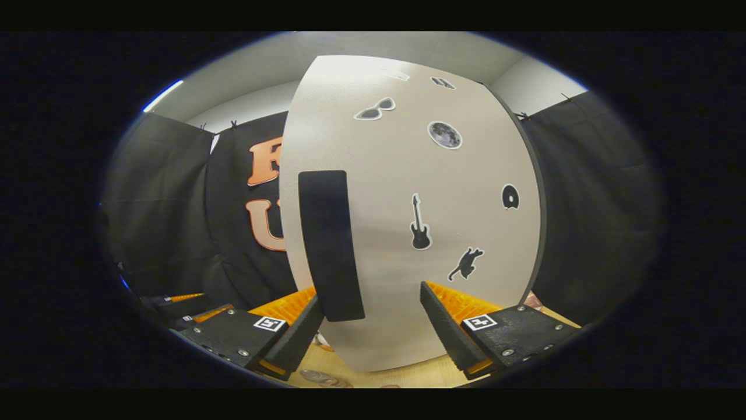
**Question:** Tell me the width of the black handle in the real world. Give it in centimetres. No need to be exact.
**Answer:** 3 cm

**Question:** How far from the camera would you say the black handle is (centimetres)? No need to be exact.
**Answer:** 12 cm

